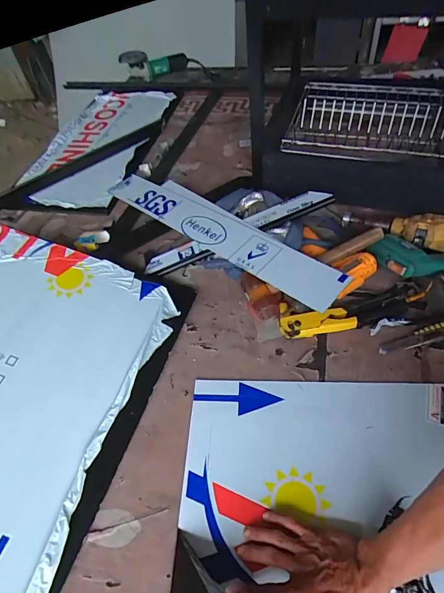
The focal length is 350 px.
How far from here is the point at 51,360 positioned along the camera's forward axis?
2.003ft

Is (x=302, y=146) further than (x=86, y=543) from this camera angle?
Yes

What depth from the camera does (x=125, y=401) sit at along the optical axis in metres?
0.583

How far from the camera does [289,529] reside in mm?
446

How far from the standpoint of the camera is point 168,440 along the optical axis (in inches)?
21.60

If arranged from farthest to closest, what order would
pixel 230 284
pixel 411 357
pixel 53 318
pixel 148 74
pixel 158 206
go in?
1. pixel 148 74
2. pixel 158 206
3. pixel 230 284
4. pixel 53 318
5. pixel 411 357

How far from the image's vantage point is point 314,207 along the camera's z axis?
28.95 inches

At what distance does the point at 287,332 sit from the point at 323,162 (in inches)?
15.61

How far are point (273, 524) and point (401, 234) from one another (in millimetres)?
572

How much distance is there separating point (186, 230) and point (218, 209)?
0.091 m

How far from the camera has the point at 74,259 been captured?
28.37 inches

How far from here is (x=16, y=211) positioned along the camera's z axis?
0.955 meters

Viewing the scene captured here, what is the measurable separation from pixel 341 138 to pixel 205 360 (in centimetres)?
69.5

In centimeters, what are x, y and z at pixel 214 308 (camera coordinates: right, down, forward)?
(-1.5, 2.3, 70.2)

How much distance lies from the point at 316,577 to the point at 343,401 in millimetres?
236

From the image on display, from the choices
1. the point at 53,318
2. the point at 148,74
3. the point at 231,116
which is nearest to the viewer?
the point at 53,318

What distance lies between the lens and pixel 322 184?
75.9 cm

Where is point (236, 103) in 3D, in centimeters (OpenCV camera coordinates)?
(5.0, -67.7, 122.8)

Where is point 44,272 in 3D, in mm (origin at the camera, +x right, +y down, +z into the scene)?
(-351, -47, 693)

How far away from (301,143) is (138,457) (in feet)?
2.376

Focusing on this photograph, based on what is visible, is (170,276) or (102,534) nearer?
(102,534)

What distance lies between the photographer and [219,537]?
46.4 cm

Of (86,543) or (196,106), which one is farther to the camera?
(196,106)
